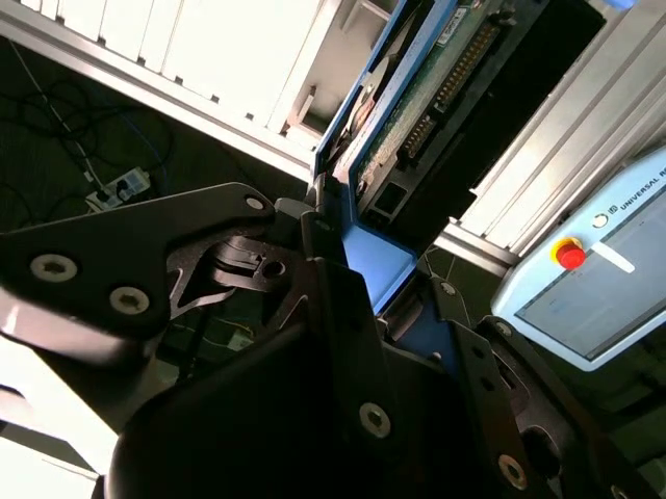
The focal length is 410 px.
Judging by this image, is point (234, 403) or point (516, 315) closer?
point (234, 403)

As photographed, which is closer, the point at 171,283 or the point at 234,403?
the point at 234,403

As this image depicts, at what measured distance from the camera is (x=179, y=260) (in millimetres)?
88

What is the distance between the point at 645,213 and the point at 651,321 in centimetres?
17.6

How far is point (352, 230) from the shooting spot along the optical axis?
4.94 inches

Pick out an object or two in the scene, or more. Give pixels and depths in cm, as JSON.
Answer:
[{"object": "disk", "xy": [437, 73], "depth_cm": 12.1}]

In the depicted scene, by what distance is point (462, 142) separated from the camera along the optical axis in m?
0.112

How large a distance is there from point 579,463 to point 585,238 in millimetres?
470

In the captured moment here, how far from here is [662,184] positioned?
44.8cm

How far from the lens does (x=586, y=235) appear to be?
18.97 inches

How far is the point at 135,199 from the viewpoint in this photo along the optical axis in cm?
139.8

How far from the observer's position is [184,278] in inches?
3.71

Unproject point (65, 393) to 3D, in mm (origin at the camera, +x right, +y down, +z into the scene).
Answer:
(-42, 23, 64)

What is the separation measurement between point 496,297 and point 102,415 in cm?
54.6

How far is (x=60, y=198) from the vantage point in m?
1.401

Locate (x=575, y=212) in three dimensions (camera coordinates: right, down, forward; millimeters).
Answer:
(285, -41, 476)

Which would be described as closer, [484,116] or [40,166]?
[484,116]

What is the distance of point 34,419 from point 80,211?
1.586 meters
